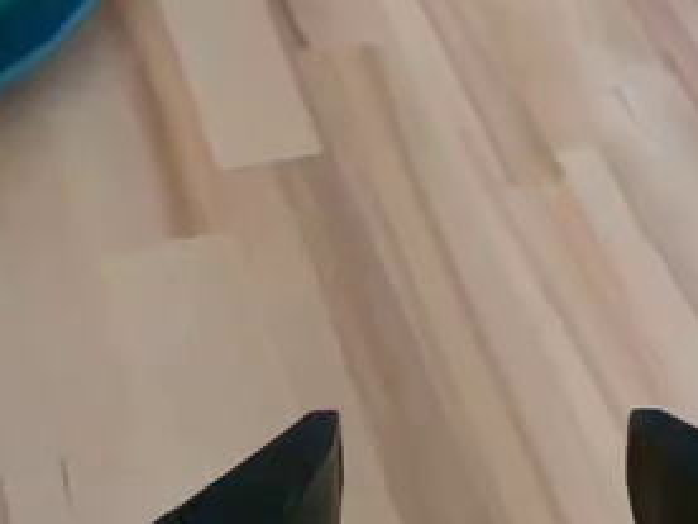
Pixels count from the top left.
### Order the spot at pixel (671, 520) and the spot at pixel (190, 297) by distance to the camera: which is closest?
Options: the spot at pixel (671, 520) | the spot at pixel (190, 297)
the spot at pixel (671, 520)

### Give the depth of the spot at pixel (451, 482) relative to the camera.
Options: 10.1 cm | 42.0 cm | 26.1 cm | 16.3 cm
26.1 cm

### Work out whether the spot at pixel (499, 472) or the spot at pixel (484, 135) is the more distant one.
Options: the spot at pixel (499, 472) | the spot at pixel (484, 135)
the spot at pixel (484, 135)

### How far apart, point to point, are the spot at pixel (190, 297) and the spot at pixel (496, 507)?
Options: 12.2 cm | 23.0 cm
12.2 cm

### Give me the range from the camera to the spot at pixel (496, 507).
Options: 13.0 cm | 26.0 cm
26.0 cm

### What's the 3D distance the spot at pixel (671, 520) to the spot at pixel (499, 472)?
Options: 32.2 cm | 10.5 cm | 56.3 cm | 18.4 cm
18.4 cm

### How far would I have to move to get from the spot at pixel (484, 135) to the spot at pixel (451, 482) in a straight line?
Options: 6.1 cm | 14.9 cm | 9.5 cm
14.9 cm

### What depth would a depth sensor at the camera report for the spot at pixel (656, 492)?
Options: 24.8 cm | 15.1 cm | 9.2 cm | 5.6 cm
9.2 cm

